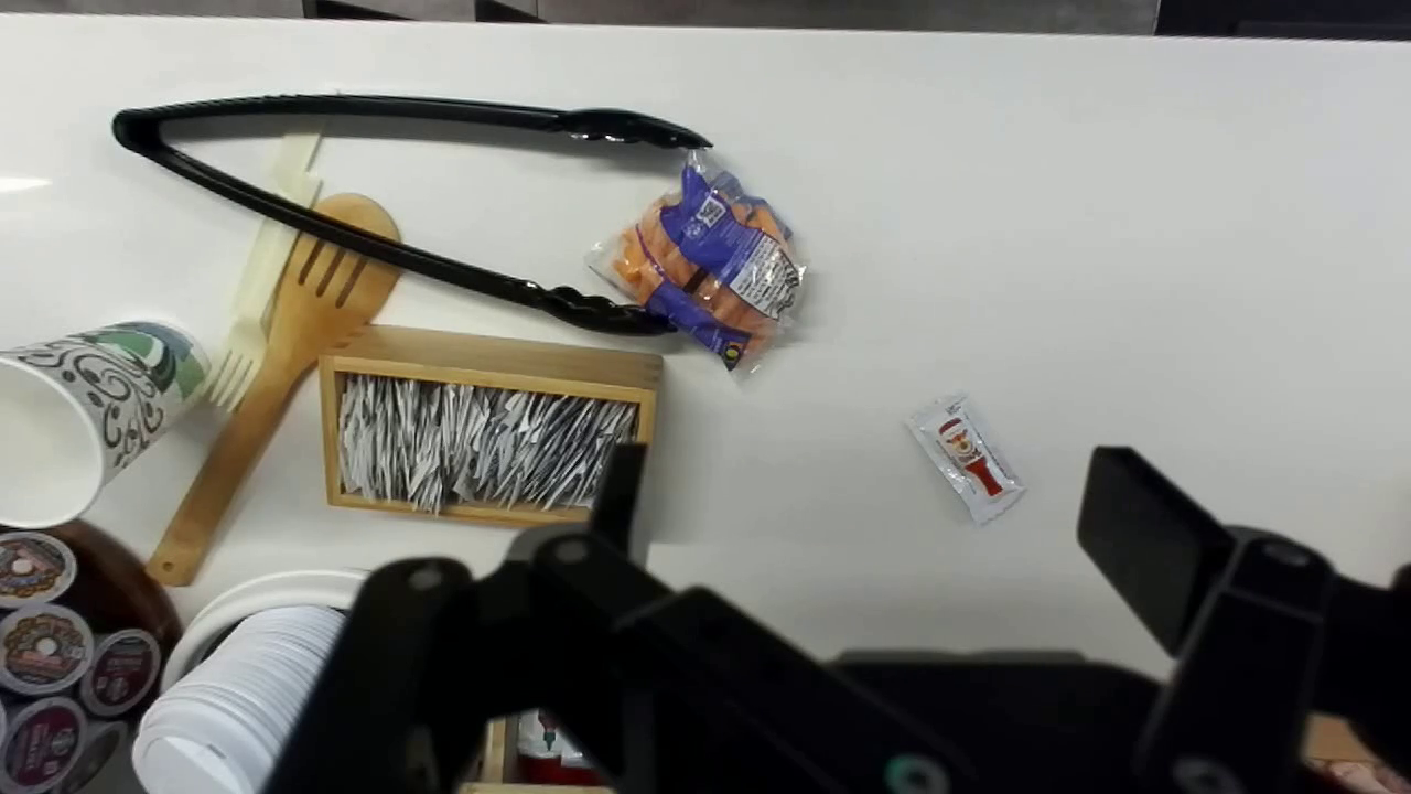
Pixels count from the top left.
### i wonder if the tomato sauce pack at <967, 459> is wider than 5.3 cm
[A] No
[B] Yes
A

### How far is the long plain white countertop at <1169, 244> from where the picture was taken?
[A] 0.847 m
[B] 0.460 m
B

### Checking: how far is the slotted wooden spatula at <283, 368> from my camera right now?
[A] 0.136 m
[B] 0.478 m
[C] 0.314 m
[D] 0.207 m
B

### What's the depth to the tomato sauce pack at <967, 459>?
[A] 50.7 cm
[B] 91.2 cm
A

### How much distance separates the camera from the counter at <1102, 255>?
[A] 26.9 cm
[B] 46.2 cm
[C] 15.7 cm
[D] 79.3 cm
B

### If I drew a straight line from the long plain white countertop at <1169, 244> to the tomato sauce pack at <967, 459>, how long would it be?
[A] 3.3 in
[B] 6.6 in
B

